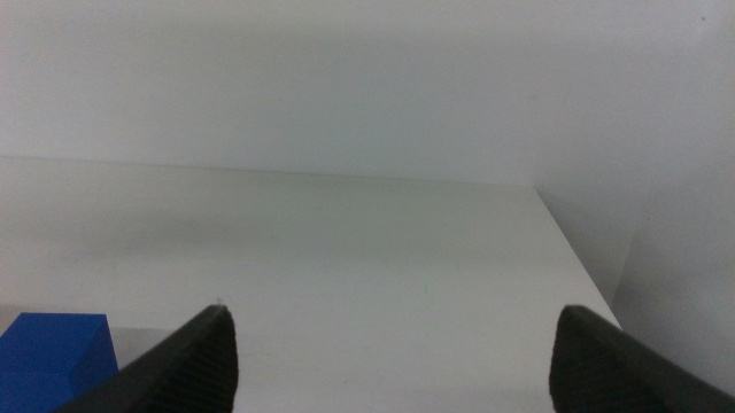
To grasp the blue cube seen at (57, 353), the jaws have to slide left.
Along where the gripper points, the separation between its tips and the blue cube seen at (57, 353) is 13cm.
